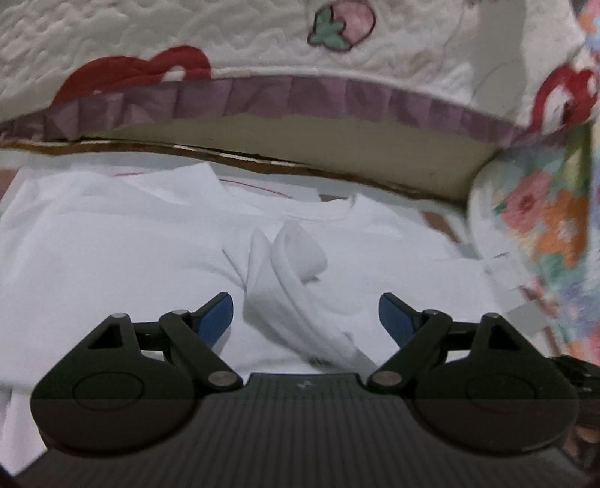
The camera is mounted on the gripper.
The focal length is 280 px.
Question: Which is the more distant of point (132,88) and point (248,309)? Return JSON.
Answer: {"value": "point (132,88)"}

Question: Need depth of point (494,176) from the camera. Give it in centimeters. Return JSON.
Answer: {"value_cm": 41.6}

Question: how far away is point (129,30) from the camera in this shot
Give it in centimeters. Return JSON.
Answer: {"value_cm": 19.2}

Question: Need the closer of point (242,149) and point (81,269) to the camera. Return JSON.
Answer: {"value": "point (81,269)"}

Question: Work out how far point (135,262) is from the camera's viewpoint. Give it in centimeters. Return JSON.
Answer: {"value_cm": 17.7}

